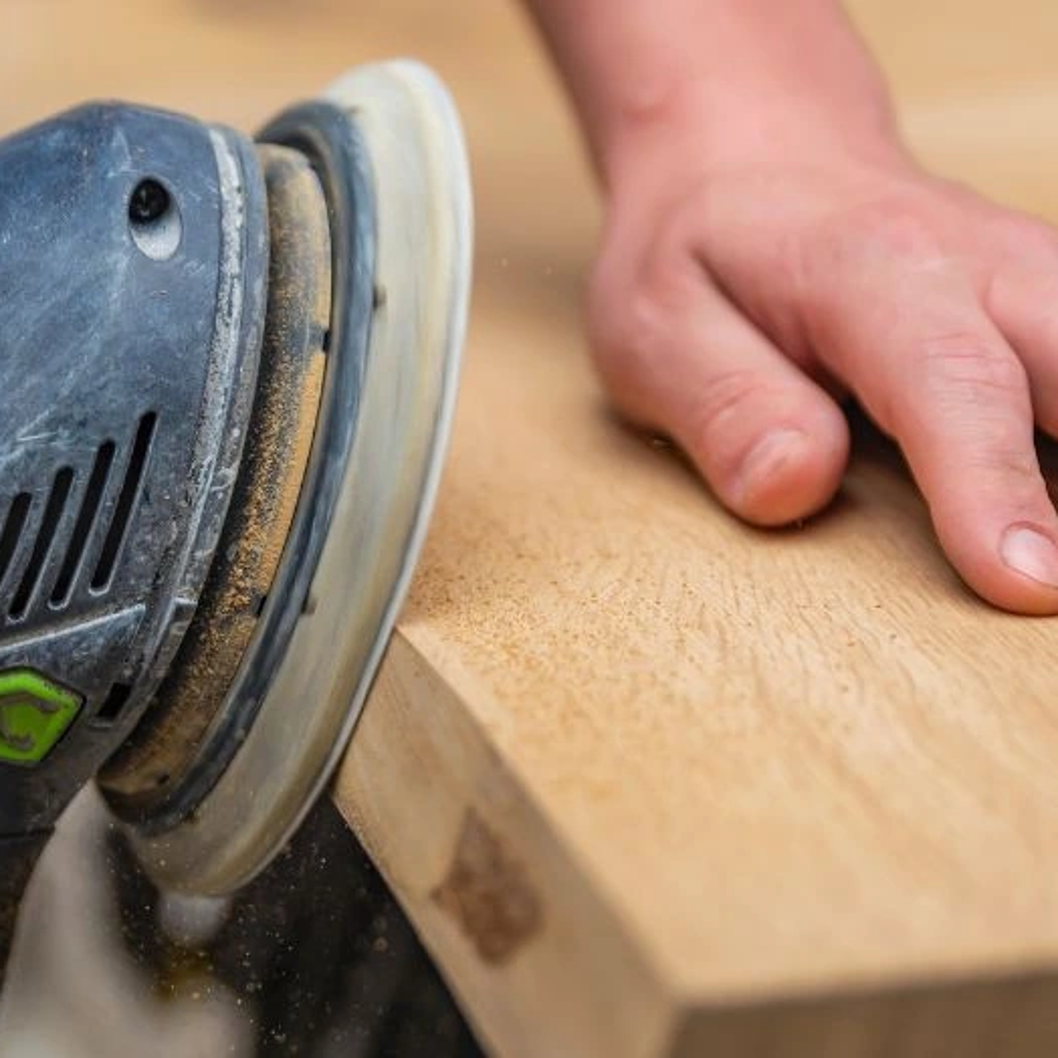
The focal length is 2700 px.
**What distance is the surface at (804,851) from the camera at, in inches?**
about 16.0 inches

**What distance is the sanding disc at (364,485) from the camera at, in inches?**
about 18.9 inches

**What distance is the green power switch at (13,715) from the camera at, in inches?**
about 18.8 inches

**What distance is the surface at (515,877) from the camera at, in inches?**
about 16.4 inches

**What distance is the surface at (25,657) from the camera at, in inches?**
about 18.5 inches

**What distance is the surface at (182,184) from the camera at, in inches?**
about 18.9 inches

